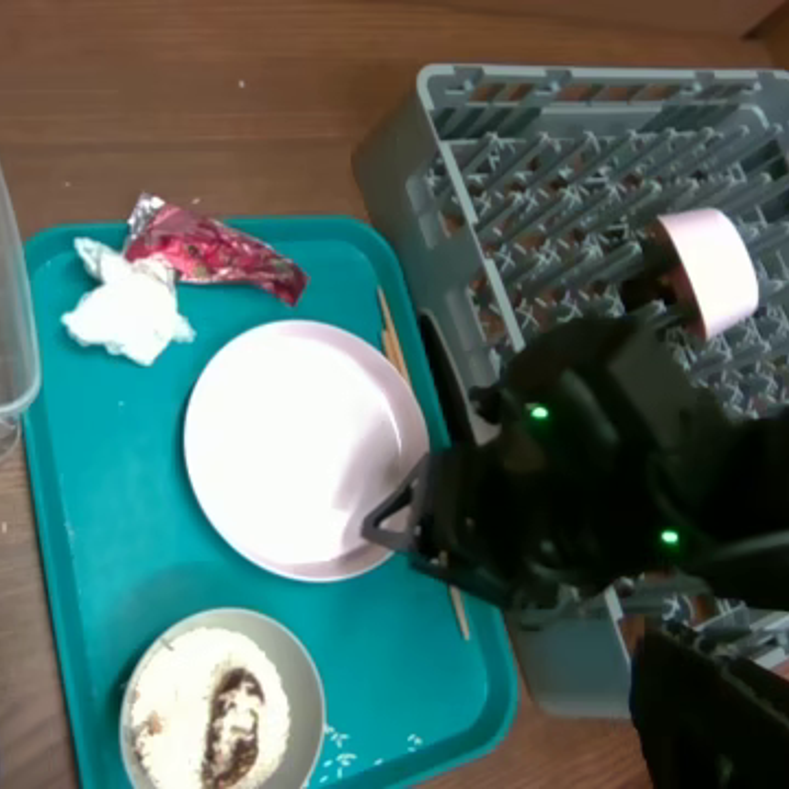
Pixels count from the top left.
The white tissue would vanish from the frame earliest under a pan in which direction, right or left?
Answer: right
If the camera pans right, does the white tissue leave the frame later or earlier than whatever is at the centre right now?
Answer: earlier
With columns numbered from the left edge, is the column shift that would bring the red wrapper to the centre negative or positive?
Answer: positive
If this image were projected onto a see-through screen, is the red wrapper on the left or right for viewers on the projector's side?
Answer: left
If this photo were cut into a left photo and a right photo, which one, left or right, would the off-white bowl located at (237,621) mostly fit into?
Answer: left
